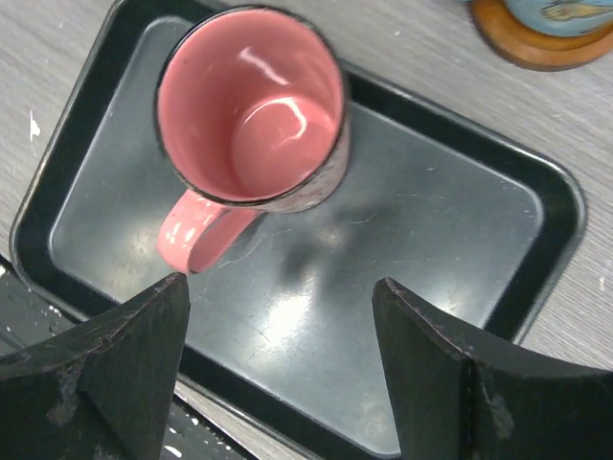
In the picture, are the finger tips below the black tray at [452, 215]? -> Yes.
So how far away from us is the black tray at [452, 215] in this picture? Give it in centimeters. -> Around 27.8 centimetres.
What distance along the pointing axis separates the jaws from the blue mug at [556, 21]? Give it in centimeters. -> Around 16.2 centimetres.
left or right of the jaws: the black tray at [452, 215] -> Right.
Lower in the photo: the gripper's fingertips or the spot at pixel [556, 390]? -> The spot at pixel [556, 390].
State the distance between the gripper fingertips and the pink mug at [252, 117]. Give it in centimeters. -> Around 11.5 centimetres.
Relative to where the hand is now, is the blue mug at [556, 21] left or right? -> Right.
